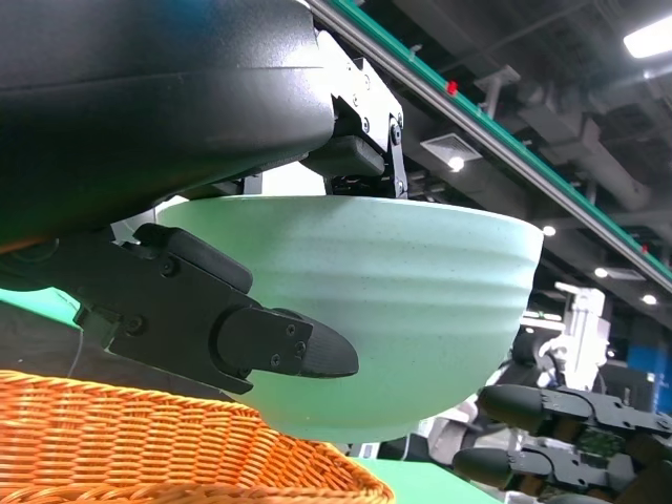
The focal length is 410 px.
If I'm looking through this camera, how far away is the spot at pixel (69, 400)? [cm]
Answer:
31.6
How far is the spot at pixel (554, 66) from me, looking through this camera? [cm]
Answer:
373.9
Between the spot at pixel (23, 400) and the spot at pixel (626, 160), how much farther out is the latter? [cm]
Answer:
407.3
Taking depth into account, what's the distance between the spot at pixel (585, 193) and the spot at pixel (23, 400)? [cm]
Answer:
549.8
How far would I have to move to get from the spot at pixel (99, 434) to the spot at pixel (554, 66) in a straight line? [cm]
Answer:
443.9
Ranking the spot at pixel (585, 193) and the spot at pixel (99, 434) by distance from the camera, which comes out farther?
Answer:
spot at pixel (585, 193)
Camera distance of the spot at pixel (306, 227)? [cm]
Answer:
14.0
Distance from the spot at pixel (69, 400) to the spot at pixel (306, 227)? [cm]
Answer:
29.3
